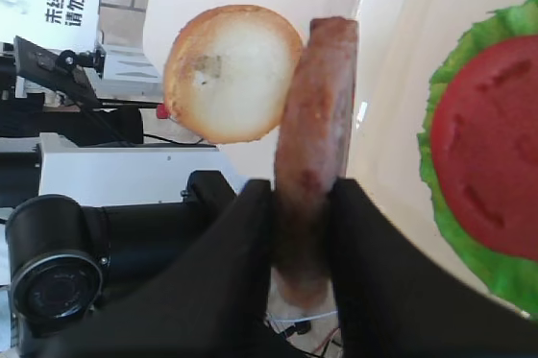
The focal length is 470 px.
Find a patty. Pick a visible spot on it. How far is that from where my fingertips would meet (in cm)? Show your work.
Where the fingertips would meet: pixel (300, 208), depth ≈ 12.2 cm
Patty: pixel (318, 119), depth ≈ 11.0 cm
Ahead = object depth − fingertip depth = 11.0 − 12.2 = -1.2 cm
Right of the fingertips ≈ 0.4 cm
Down from the fingertips ≈ -2.4 cm
Total distance = √(ahead² + right² + down²) = √((-1.2)² + 0.4² + (-2.4)²) = 2.7 cm
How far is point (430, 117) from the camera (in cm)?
20.6
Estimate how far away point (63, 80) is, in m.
1.241
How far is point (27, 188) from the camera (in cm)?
93.4
